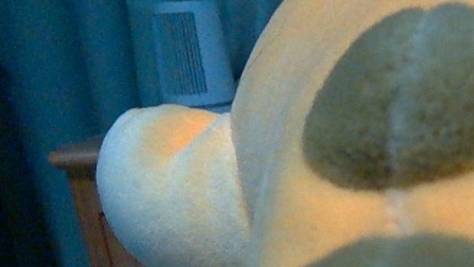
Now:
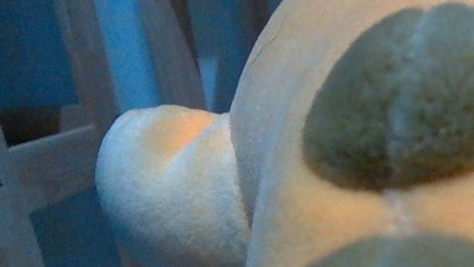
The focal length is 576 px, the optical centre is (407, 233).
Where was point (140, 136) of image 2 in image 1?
[141, 136]
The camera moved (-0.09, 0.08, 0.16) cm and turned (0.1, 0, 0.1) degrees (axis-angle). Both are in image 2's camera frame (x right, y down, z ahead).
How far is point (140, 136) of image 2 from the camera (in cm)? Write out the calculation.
In image 1: (141, 136)
Lens distortion: small
Corrected for the turn = (141, 136) rotated by (-0.1, 0, -0.1) degrees = (141, 137)
Shift in x = 141 − 140 = 1 px, too small to triangulate
Depth by eye ≈ 12.7 cm
